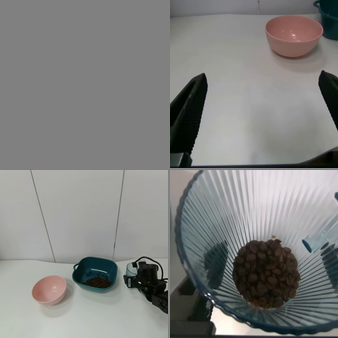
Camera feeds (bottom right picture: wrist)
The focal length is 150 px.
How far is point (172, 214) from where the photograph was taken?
0.602 feet

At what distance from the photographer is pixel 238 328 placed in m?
0.14

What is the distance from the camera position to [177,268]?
0.16 meters

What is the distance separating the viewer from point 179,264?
16.3 centimetres

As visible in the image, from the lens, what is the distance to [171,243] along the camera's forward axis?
172 millimetres

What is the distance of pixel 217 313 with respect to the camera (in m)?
0.14

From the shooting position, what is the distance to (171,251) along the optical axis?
16.8 cm
